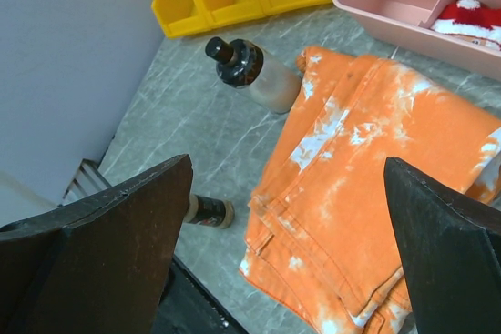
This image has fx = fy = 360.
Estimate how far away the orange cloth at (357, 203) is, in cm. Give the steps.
Real size ≈ 28.0 cm
Edge pixels: (296, 312), (427, 79)
Size in pixels = √((427 − 296)² + (312 − 79)²) = 267 px
Distance from the camera = focal length × real size ÷ size in pixels = 360 × 28.0 ÷ 267 = 37.8 cm
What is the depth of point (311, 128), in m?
0.417
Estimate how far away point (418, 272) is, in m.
0.104
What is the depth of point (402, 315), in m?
0.315
